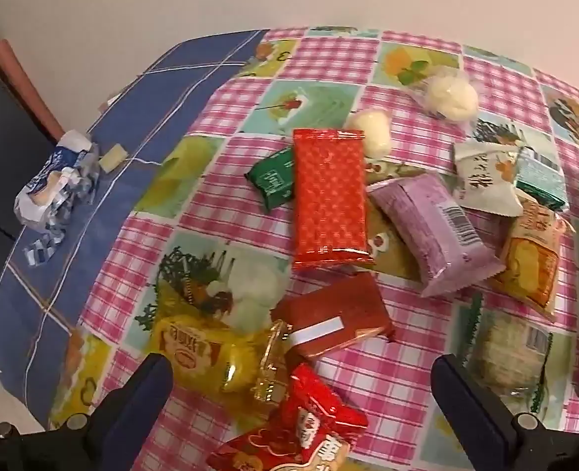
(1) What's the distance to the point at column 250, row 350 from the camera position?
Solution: 16.6 centimeters.
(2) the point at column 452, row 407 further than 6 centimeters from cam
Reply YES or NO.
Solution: YES.
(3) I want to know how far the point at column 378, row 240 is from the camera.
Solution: 23.3 centimeters.
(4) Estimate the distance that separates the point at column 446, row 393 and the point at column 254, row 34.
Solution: 61.1 centimeters.
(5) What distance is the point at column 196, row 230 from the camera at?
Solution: 27.2 centimeters.
